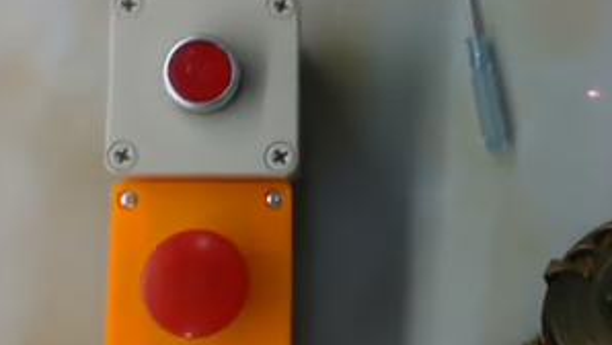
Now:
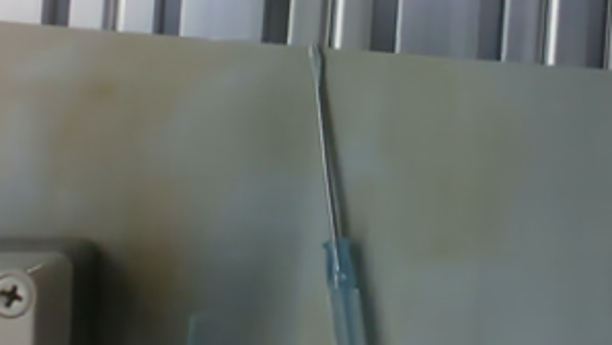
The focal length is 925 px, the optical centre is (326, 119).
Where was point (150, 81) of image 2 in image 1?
out of view
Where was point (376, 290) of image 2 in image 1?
[506, 75]
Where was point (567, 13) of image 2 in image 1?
out of view
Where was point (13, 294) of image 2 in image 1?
[283, 4]
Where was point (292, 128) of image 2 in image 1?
out of view
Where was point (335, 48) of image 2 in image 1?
out of view
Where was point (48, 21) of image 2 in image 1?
out of view
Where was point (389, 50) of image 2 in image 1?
out of view
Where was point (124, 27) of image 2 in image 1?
out of view
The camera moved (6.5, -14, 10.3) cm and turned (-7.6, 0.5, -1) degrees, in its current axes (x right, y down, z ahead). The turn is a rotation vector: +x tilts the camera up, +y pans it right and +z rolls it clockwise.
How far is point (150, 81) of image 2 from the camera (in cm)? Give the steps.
Match in image 1: out of view, so can't triangulate
Depth by eye ≈ 33.5 cm
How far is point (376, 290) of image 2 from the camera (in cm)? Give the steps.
Match in image 1: (506, 75)
Lens distortion: small
Without the rotation = (506, 75) rotated by (7.6, -0.5, 1) degrees = (502, -46)
Disparity in y = -46 − 290 = -336 px
Pixels from centre = -46 − 119 = -165 px
Depth = (focal length × move down − pixels from centre × move ahead) / disparity = (925 × (-14) − (-165) × 10.3) / (-336) = (-12950 − (-1699.5)) / (-336) = -11250.5 / (-336) = 33.5 cm
